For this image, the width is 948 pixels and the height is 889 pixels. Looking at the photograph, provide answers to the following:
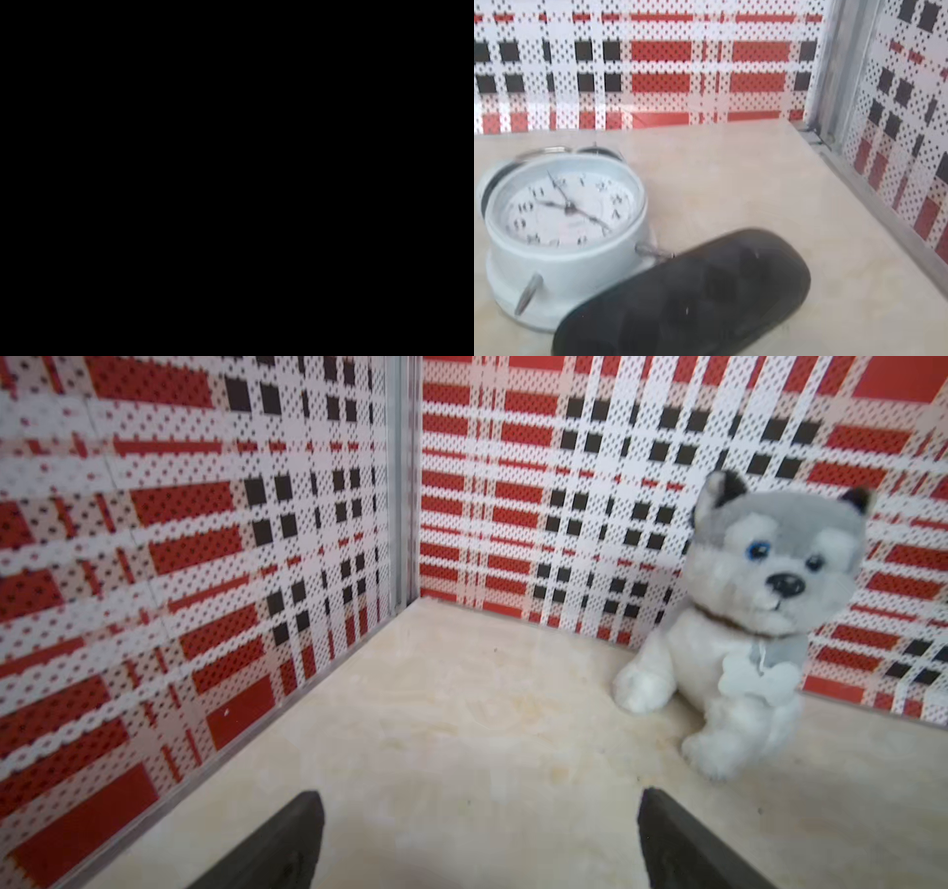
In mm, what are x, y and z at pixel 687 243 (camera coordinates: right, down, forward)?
(-19, 47, 330)

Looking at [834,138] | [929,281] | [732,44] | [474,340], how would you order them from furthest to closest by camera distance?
[834,138] > [732,44] > [929,281] > [474,340]

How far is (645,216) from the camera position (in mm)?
276

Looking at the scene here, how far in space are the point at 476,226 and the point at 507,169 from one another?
0.208 feet

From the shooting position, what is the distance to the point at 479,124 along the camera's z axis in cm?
47.9

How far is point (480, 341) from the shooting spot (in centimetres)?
24.0

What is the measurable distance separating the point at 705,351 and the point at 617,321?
49 mm

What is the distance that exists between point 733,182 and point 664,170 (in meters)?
0.067

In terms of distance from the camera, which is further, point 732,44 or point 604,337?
point 732,44

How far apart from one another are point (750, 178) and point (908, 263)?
147 millimetres

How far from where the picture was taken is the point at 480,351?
234mm

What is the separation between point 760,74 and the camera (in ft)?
1.746

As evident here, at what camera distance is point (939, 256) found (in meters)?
0.421

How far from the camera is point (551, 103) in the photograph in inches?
19.32

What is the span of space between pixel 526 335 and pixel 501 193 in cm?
8.7

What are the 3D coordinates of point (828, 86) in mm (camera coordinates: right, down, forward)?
(138, -103, 539)

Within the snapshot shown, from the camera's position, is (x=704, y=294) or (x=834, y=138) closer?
(x=704, y=294)

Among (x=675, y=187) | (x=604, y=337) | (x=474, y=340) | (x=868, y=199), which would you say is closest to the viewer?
(x=604, y=337)

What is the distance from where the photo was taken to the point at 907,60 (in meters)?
0.451

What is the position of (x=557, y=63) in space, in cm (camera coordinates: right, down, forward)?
(-17.7, -12.2, 47.2)

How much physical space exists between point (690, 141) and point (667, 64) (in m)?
0.097

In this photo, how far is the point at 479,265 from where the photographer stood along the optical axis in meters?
0.288

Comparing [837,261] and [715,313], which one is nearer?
[715,313]
